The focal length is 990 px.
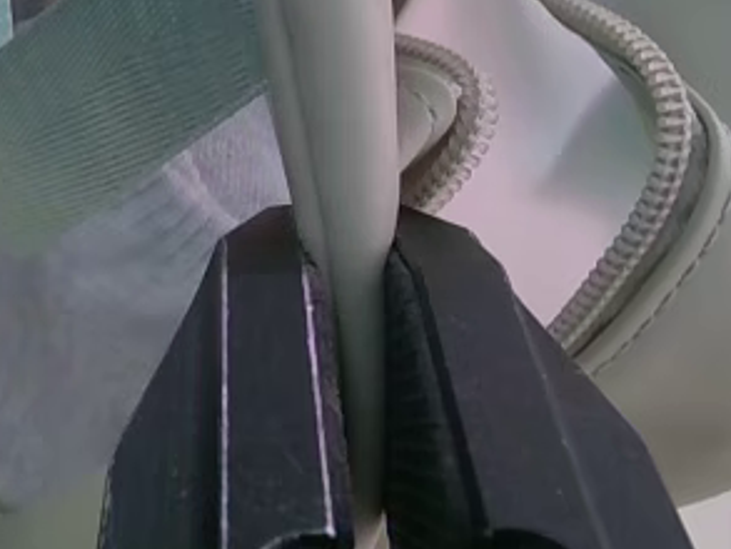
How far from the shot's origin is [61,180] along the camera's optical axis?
12.7 cm

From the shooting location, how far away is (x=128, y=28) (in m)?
0.104

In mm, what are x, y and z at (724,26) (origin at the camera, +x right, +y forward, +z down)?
(39, 112, -27)

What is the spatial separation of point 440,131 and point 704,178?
24 millimetres

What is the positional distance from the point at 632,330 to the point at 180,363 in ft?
0.149

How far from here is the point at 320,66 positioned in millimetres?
79

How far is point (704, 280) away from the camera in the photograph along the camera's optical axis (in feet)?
0.311

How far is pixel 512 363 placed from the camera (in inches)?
2.73

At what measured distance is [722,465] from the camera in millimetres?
112

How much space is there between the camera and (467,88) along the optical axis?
9.2 cm

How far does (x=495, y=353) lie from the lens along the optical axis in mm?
70

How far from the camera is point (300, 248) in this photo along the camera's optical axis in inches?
3.09

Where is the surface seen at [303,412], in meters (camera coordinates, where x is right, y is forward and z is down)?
(-0.004, 0.064, 0.009)

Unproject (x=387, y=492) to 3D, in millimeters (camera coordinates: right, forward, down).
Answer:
(2, 79, 17)

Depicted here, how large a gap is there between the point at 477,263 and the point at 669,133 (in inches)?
1.17

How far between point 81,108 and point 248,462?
2.74 inches

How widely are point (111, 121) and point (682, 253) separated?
65mm
